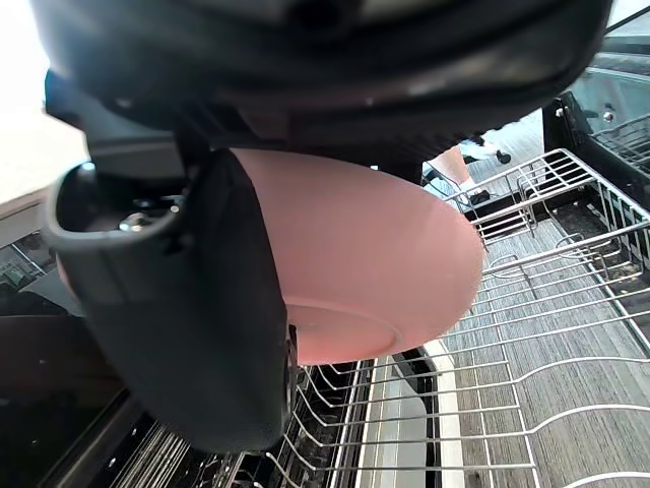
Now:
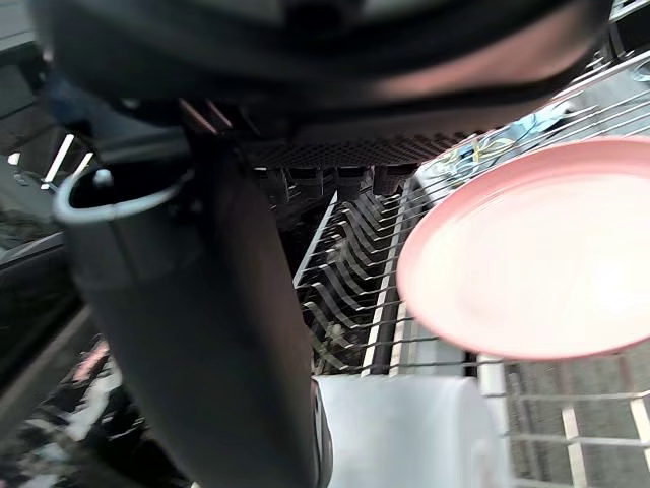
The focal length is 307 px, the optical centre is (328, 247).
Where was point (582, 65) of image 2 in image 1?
on the gripper
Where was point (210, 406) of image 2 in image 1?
on the gripper
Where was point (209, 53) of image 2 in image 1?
on the gripper
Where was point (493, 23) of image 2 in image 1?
on the gripper
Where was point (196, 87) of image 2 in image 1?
on the gripper
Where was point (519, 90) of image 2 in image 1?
on the gripper
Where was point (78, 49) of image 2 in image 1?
on the gripper
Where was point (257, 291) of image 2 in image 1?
on the gripper
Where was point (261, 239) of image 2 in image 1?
on the gripper
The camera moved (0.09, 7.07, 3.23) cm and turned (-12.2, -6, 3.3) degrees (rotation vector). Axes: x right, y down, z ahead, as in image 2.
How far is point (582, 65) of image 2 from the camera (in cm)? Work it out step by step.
Match in image 1: it moves with the camera, so can't triangulate
Depth by eye ≈ 4.9 cm
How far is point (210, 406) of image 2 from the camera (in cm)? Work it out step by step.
Match in image 1: it moves with the camera, so can't triangulate
Depth by eye ≈ 6.1 cm
